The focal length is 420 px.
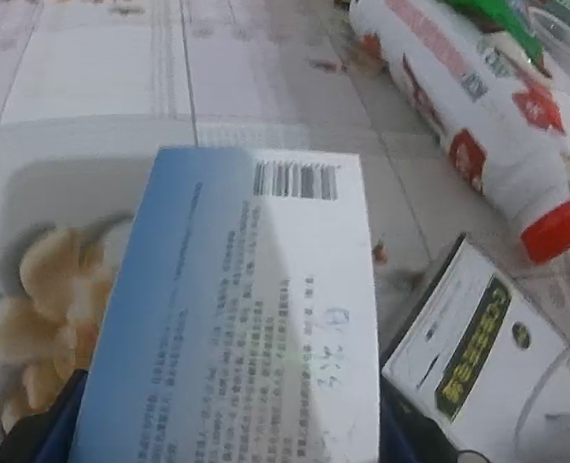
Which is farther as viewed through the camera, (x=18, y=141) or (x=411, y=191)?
(x=411, y=191)

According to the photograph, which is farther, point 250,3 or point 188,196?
point 250,3

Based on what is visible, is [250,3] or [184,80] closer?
[184,80]

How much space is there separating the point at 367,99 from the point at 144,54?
134 mm

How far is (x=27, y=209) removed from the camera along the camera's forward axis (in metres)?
0.152

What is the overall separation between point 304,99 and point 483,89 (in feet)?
0.324

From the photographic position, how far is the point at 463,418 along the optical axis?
0.392 feet

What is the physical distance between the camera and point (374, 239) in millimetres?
187

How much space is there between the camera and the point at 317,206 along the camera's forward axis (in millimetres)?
127

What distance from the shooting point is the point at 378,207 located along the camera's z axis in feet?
0.652

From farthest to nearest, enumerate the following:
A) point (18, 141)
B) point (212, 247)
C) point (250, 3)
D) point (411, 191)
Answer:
point (250, 3)
point (411, 191)
point (18, 141)
point (212, 247)

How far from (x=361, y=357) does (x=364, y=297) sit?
17mm

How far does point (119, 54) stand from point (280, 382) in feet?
0.694

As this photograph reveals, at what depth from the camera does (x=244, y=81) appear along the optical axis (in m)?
0.226

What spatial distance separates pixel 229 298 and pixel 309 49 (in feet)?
0.702

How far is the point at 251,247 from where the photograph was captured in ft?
0.378

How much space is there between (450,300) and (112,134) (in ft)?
0.530

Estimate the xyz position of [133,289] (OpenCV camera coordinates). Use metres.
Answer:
(-0.040, 0.015, 0.105)

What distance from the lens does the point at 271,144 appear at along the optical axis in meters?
0.203

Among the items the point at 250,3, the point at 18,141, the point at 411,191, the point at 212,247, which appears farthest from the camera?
the point at 250,3

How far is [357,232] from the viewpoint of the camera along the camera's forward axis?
120mm

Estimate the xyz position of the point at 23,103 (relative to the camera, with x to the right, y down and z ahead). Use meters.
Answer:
(-0.133, -0.071, 0.184)

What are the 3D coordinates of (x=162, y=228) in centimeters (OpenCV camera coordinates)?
(-3.5, -0.1, 11.9)
